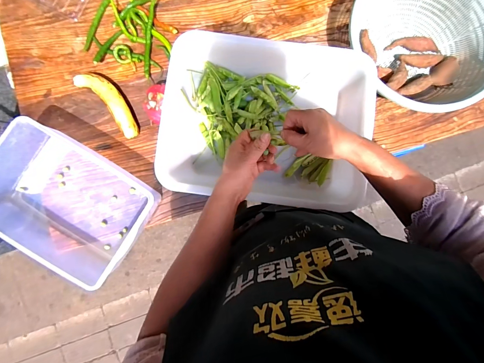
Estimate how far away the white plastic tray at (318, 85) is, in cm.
56.4
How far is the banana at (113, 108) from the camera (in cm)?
61.3
